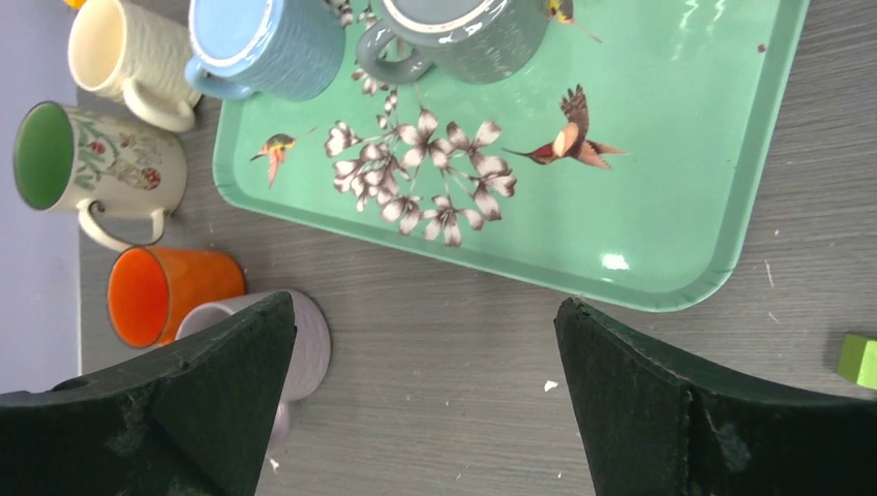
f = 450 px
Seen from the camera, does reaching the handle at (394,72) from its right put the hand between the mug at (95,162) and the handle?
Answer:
No.
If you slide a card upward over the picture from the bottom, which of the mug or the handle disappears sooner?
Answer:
The mug.
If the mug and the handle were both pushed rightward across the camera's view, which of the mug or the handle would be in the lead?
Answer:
The handle.
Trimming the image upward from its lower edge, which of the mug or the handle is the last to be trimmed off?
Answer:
The handle.
